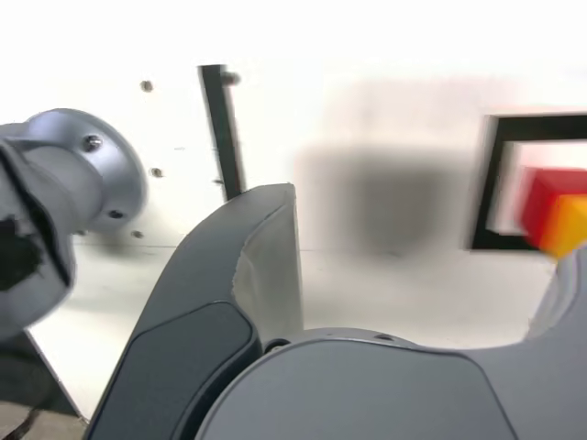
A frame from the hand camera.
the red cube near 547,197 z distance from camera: 221 millimeters
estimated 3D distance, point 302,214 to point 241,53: 125 millimeters
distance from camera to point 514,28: 202 millimeters
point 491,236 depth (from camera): 271 millimeters
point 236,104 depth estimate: 249 millimeters
